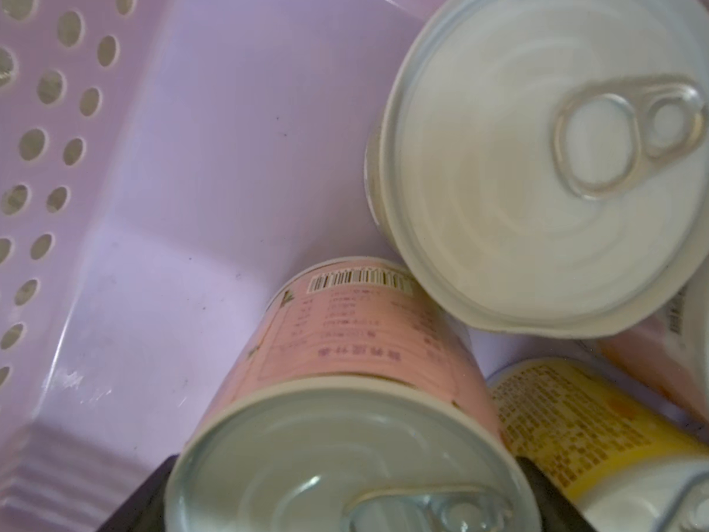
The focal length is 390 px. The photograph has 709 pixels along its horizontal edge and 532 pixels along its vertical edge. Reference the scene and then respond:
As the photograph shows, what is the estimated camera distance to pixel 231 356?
0.15 meters

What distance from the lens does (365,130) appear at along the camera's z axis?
14.2 centimetres

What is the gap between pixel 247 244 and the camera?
0.484 ft

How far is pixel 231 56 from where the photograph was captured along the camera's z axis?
0.446 feet

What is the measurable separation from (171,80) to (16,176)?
5.8 cm

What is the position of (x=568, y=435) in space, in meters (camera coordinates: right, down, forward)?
(0.060, 0.044, 0.116)

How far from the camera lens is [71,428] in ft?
0.51

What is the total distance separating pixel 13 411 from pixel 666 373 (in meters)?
0.21

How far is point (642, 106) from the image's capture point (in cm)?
8.5

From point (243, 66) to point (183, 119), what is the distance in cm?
2.8

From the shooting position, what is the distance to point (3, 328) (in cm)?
12.1

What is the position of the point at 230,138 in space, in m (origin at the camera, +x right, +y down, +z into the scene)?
(-0.045, -0.043, 0.141)

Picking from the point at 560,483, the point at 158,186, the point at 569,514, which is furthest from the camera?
the point at 158,186

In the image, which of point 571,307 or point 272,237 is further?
point 272,237

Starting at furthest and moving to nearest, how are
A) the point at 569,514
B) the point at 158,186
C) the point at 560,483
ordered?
the point at 158,186, the point at 560,483, the point at 569,514

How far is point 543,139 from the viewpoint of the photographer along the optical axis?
0.09 metres

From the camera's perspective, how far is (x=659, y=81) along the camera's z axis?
0.08 meters

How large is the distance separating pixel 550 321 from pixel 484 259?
2.1 centimetres

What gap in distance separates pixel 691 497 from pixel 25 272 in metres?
0.19

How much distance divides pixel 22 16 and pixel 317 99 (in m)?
0.08

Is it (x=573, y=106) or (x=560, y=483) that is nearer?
(x=573, y=106)

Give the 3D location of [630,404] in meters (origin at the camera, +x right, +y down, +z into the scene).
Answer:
(0.082, 0.038, 0.122)
